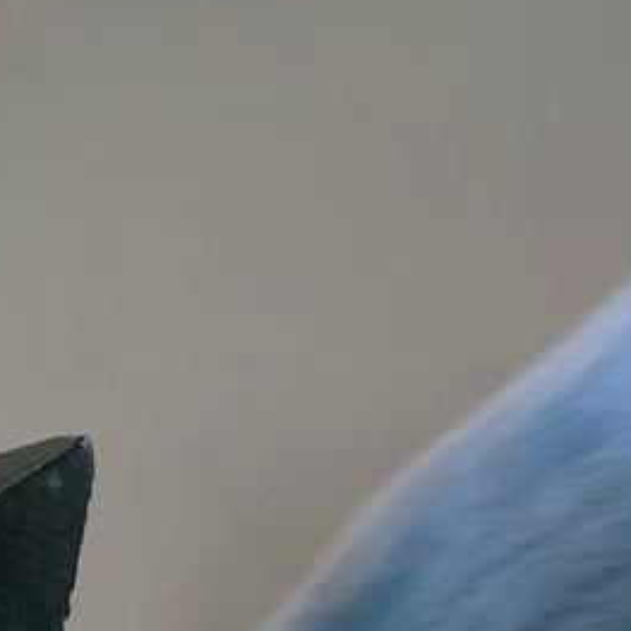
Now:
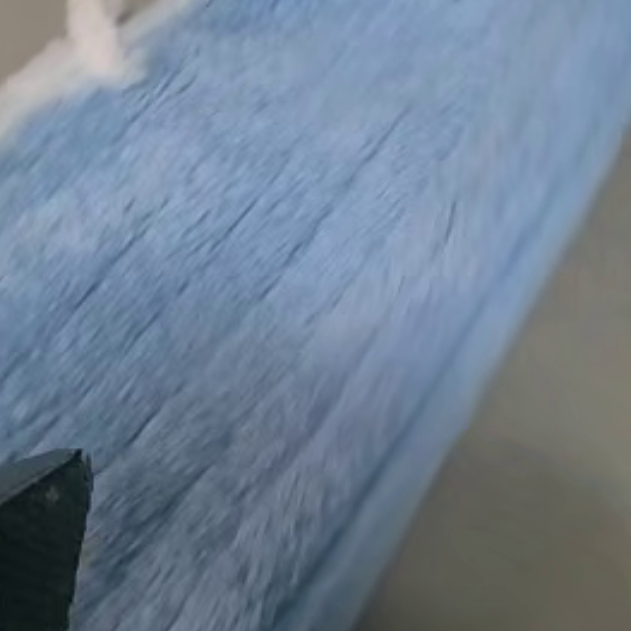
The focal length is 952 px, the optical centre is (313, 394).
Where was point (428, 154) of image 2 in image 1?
out of view
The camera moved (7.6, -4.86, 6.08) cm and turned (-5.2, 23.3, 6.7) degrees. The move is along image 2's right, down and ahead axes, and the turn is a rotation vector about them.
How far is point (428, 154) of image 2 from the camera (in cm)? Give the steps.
Same point in image 1: out of view, so can't triangulate
Depth by eye ≈ 16.0 cm
